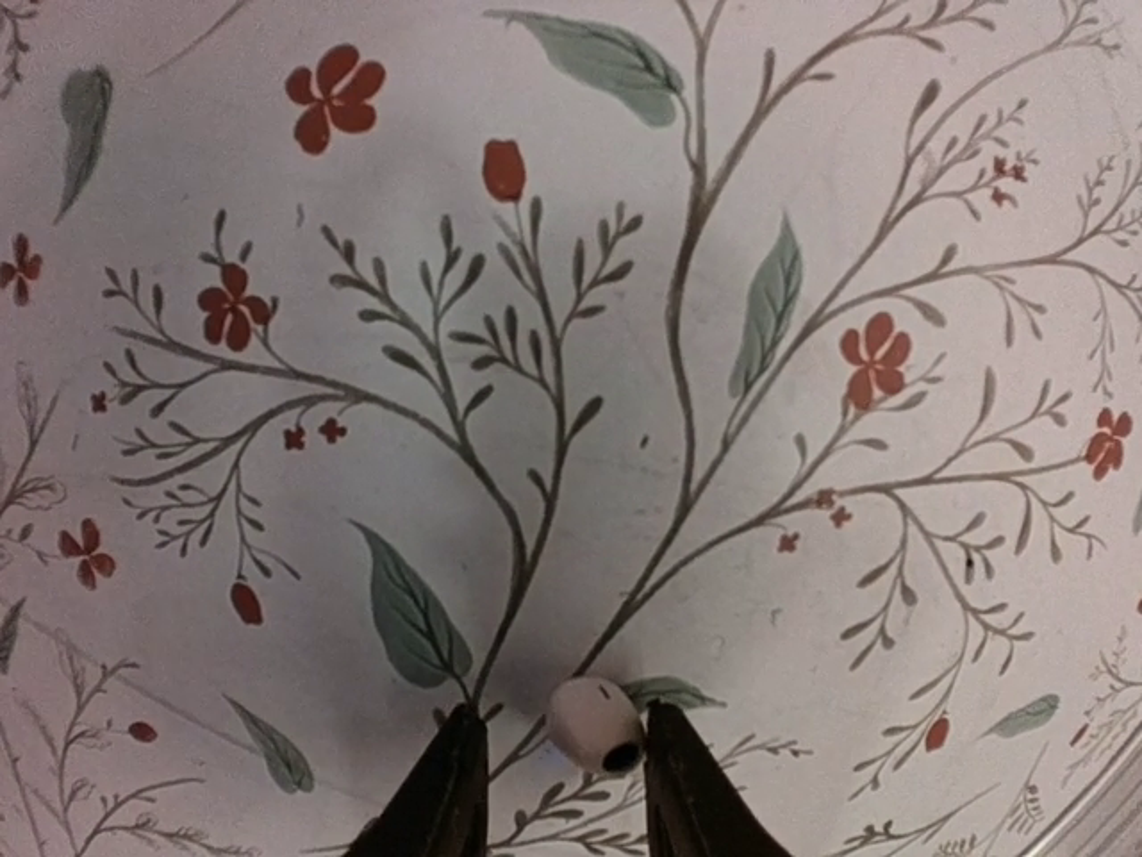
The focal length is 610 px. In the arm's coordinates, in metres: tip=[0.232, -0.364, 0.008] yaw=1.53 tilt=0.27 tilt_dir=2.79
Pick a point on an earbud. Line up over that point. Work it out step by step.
Earbud: at (596, 731)
Spot straight below the gripper: (568, 728)
Offset right in the image: about 0.004 m
Offset up in the image: about 0.003 m
Image right, in the arm's axes = (cos(yaw), sin(yaw)) = (cos(1.53), sin(1.53)) = (0.041, 0.999)
Image up, in the arm's axes = (-sin(yaw), cos(yaw)) = (-0.999, 0.041)
Move = offset right * image right + offset up * image up = 0.004 * (0.041, 0.999) + 0.003 * (-0.999, 0.041) = (-0.003, 0.004) m
Goal = tip + move = (0.232, -0.364) + (-0.003, 0.004) = (0.229, -0.360) m
Distance to move = sqrt((-0.003)^2 + 0.004^2) = 0.005 m
Lined up before moving (within 0.02 m)? 0.005 < 0.02, so yes
